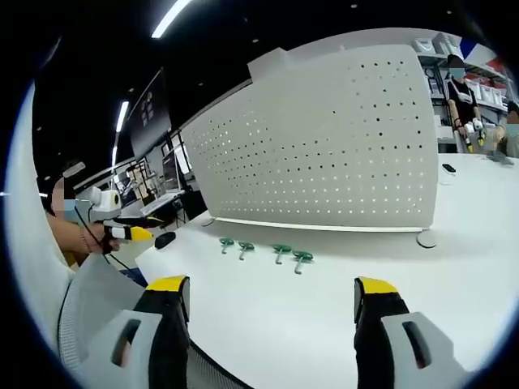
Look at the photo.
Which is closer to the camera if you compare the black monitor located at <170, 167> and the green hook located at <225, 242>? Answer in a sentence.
Between the black monitor located at <170, 167> and the green hook located at <225, 242>, the lens is nearest to the green hook.
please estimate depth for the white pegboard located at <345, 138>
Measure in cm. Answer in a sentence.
The range from the camera to the white pegboard located at <345, 138> is 28.2 centimetres.
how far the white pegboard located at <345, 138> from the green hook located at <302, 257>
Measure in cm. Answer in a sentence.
A string stretched from the white pegboard located at <345, 138> to the green hook located at <302, 257> would measure 24.1 centimetres.
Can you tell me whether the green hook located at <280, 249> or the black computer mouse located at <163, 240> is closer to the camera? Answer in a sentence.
From the camera's viewpoint, the closer of the green hook located at <280, 249> and the black computer mouse located at <163, 240> is the green hook.
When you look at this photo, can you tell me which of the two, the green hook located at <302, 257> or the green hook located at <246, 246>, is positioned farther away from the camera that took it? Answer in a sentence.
Depth comparison of the green hook located at <302, 257> and the green hook located at <246, 246>: the farther is the green hook located at <246, 246>.
